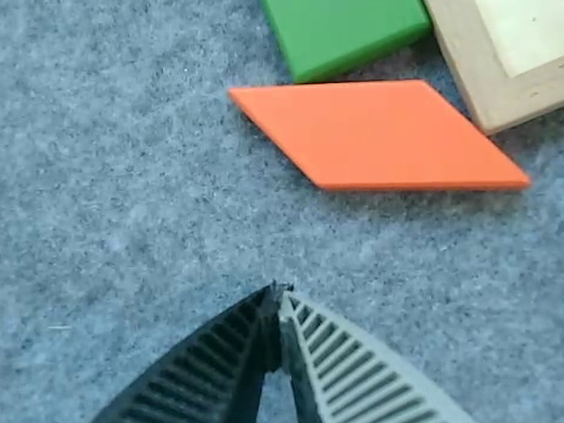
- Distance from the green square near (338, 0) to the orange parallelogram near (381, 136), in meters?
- About 0.034 m
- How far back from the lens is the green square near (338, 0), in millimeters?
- About 128 mm
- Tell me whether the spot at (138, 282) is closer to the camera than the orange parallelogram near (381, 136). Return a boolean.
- False
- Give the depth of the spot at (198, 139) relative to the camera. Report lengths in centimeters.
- About 14.6 cm
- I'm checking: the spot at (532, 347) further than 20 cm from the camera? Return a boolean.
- False
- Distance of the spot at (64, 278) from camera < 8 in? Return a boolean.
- True
